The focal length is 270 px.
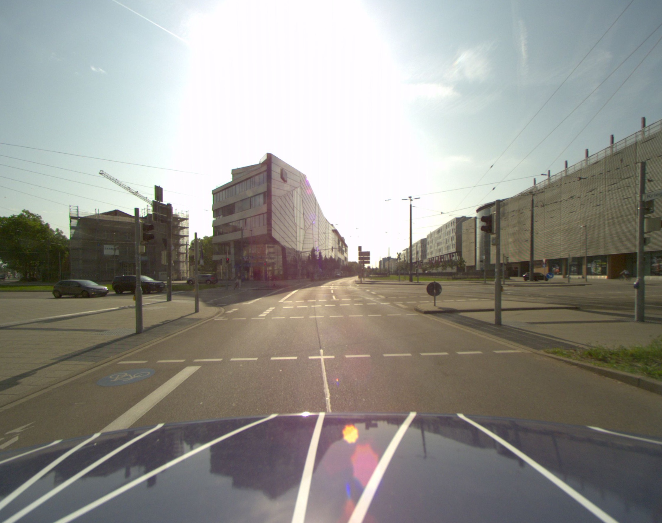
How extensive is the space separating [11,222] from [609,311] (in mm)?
104618

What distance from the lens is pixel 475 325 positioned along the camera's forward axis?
328 inches

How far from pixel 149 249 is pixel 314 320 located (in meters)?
60.8

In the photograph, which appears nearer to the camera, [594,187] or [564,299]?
[564,299]

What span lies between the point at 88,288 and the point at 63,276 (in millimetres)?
50849

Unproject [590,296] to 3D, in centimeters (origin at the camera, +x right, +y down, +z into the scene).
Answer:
(1681, 234, 1792)

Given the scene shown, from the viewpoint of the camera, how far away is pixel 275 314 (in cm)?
1163

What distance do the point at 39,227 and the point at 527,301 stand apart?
95.0 metres

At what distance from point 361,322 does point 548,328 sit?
5275mm

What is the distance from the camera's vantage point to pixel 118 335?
24.4 ft

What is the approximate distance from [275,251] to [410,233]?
29451mm

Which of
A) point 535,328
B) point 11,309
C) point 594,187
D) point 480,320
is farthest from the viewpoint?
point 594,187

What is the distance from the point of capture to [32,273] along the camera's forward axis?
76288mm

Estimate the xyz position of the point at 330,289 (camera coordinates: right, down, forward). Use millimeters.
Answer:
(-99, 2749, 25561)

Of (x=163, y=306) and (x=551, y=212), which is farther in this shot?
(x=551, y=212)

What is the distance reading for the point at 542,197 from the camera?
7175cm

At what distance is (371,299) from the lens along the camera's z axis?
17.1m

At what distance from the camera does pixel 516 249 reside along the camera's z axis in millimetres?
78229

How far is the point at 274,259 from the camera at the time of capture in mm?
57130

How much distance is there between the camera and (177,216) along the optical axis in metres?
61.8

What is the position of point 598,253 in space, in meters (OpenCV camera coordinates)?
(49.29, -1.28, 51.63)

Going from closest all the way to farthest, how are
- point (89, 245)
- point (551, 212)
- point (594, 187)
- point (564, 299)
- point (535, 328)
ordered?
point (535, 328) → point (564, 299) → point (89, 245) → point (594, 187) → point (551, 212)

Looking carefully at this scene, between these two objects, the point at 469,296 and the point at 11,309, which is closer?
the point at 11,309
